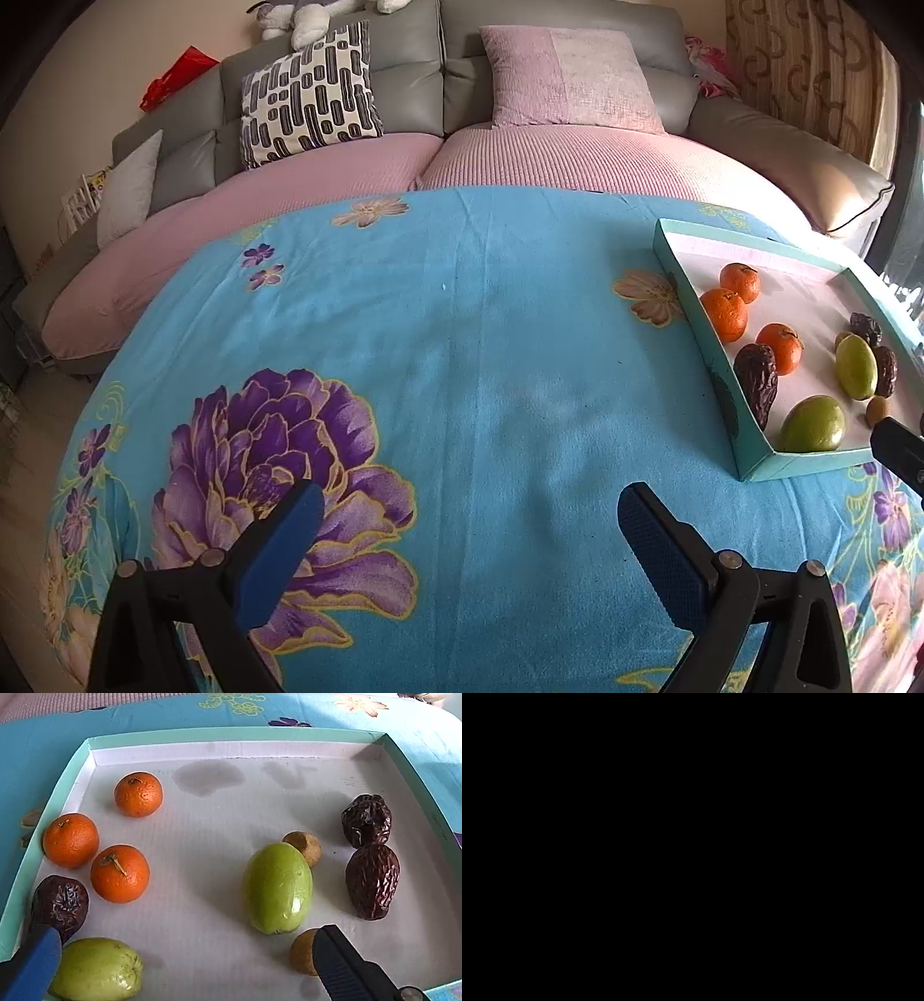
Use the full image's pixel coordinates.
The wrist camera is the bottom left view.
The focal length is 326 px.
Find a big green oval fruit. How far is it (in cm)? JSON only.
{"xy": [276, 887], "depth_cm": 15.9}
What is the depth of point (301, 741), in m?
0.277
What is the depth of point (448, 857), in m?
0.178
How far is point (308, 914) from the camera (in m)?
0.183
